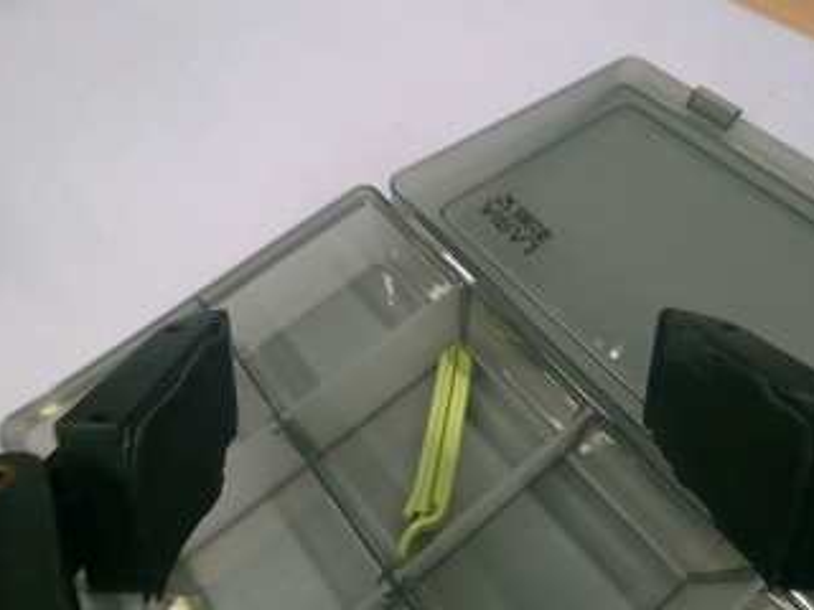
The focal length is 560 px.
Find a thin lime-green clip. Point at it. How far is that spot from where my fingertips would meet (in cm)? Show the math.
Where the fingertips would meet: at (434, 337), depth: about 11.2 cm
Thin lime-green clip: at (438, 440), depth: about 17.2 cm
Forward = object depth - fingertip depth = 17.2 - 11.2 = 6.0 cm
Right of the fingertips: about 0.6 cm
Down from the fingertips: about 3.6 cm
Distance = sqrt(forward^2 + right^2 + down^2) = sqrt(6.0^2 + 0.6^2 + 3.6^2) = 7.0 cm
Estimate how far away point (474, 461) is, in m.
0.17
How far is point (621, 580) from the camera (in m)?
0.15
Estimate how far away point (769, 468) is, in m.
0.07
